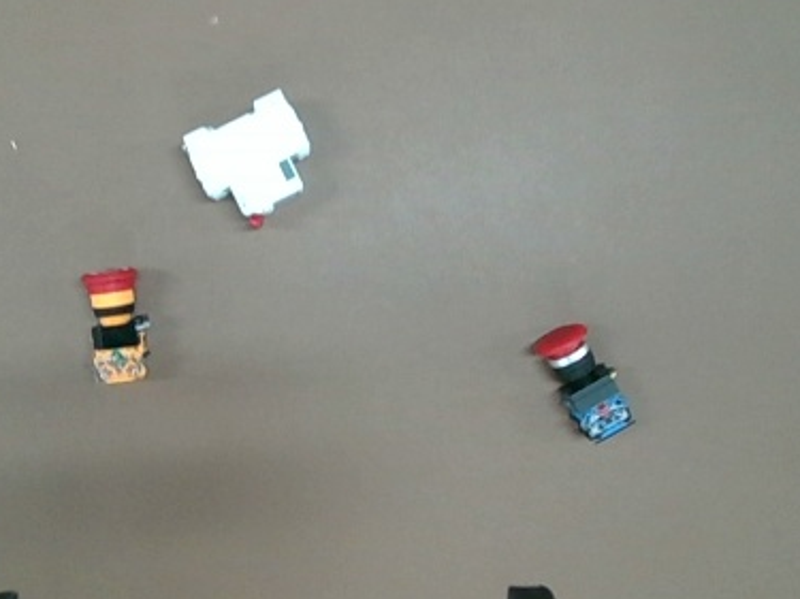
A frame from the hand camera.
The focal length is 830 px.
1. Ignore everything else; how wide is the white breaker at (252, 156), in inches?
around 3.1 in
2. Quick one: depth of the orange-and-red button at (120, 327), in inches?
around 22.2 in
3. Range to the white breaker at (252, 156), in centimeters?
around 54.9 cm
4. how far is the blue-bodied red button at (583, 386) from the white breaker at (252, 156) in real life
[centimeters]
around 27.6 cm
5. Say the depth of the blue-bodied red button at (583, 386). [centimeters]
around 57.0 cm
